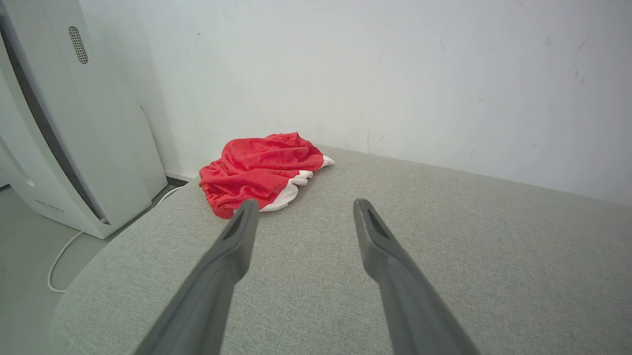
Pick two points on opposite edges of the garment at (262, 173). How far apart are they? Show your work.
Physical span ≈ 22.5 cm
Edges: (199, 184), (333, 162)
Span in the image = √((333 - 199)² + (184 - 162)²) = 136 px
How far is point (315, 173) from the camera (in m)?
0.429
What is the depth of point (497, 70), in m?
0.520
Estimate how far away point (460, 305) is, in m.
0.231
